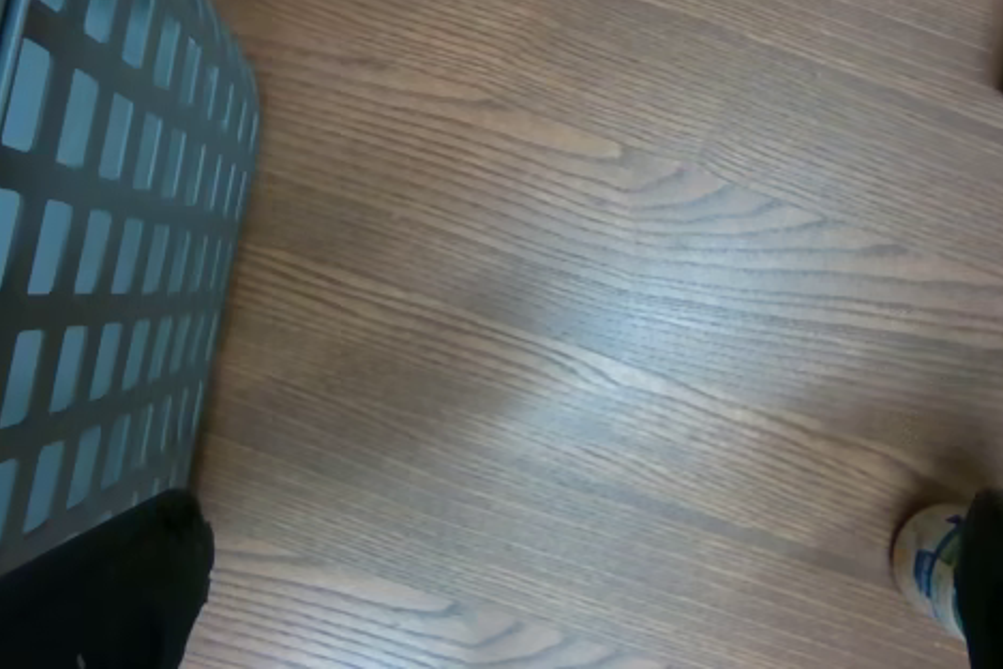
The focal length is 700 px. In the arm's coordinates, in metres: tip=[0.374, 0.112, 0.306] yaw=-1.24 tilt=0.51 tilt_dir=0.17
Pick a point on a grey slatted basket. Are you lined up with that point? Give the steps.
Grey slatted basket: pixel (54, 215)
Going straight down, the gripper lands at: (499, 367)
Gap right in the picture ≈ -0.122 m
Gap up in the picture ≈ 0.055 m
Picture right, in the arm's axes = (cos(yaw), sin(yaw)) = (cos(-1.24), sin(-1.24)) = (0.325, -0.946)
Picture up, in the arm's axes = (-sin(yaw), cos(yaw)) = (0.946, 0.325)
Move = gap right × picture right + gap up × picture up = -0.122 × (0.325, -0.946) + 0.055 × (0.946, 0.325) = (0.012, 0.133) m
New position = tip + move = (0.374, 0.112) + (0.012, 0.133) = (0.386, 0.245) m
Length of the move = √(0.012² + 0.133²) = 0.134 m
Lined up (within 0.02 m)? 0.134 ≥ 0.02, so no
